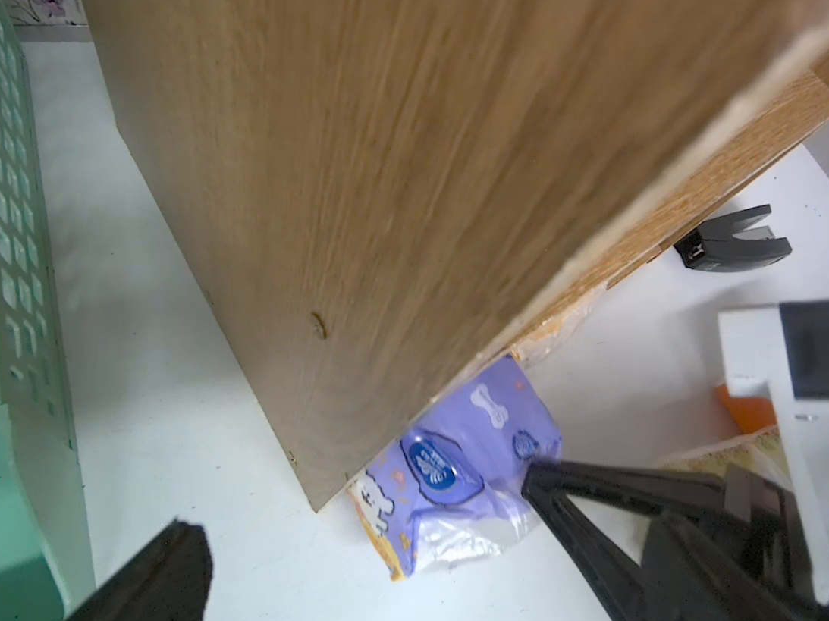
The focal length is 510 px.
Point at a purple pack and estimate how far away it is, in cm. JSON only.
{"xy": [436, 494], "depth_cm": 22.4}
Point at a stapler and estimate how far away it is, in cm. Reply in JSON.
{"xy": [724, 245], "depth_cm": 43.4}
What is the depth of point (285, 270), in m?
0.15
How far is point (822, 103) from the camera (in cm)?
27.9
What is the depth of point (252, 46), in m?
0.11
